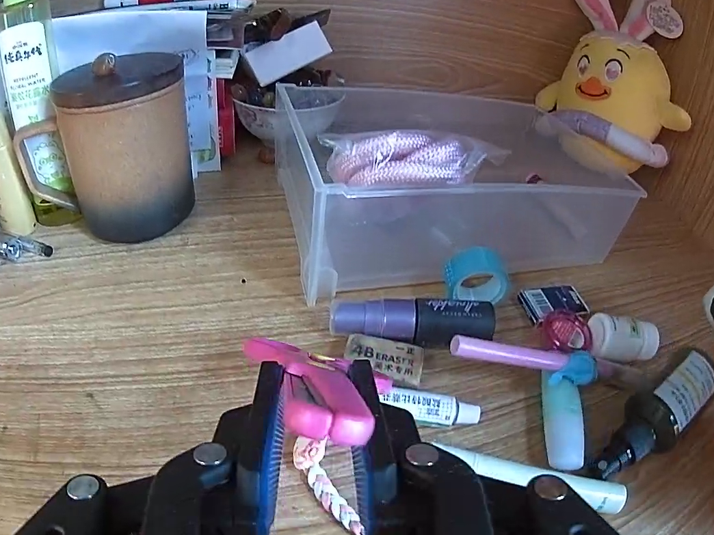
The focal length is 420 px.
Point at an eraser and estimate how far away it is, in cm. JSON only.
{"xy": [399, 362], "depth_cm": 20.2}
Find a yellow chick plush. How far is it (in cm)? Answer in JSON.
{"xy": [616, 78], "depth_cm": 33.6}
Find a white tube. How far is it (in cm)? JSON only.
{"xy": [604, 497], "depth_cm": 13.9}
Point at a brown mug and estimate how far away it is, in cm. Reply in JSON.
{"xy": [122, 128], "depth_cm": 21.2}
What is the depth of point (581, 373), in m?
0.186
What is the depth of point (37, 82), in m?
0.208
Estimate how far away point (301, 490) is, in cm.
16.1
